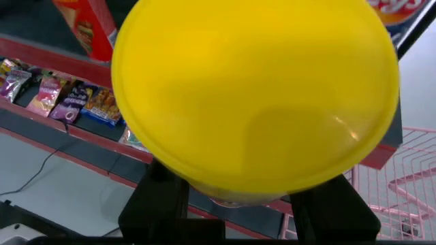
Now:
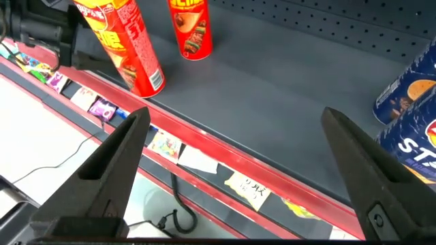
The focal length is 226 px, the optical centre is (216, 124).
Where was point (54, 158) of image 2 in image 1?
[14, 182]
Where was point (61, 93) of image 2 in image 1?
[14, 103]
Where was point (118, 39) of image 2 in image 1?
out of view
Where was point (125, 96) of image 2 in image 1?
[87, 66]
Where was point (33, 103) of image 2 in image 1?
out of view
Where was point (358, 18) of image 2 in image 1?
out of view
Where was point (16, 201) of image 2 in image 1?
out of view
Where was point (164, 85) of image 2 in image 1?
hidden
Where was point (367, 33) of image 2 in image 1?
out of view
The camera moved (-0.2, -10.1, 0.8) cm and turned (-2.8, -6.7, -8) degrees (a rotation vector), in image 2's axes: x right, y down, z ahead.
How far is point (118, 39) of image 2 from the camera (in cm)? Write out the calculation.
Same point in image 1: out of view, so can't triangulate
Estimated depth ~ 27.8 cm
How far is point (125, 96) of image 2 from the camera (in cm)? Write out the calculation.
Same point in image 1: (87, 66)
Lens distortion: small
Without the rotation = (87, 66) rotated by (2.8, 6.7, 8) degrees = (128, 43)
Parallax in y = 43 - 96 = -53 px
Pixels from centre = 43 - 124 = -81 px
Depth = (focal length * move down - pixels from centre * move ahead) / parallax = (226 * (-10.1) - (-81) * 0.8) / (-53) = (-2282.6 - (-64.8)) / (-53) = -2217.8 / (-53) = 41.8 cm
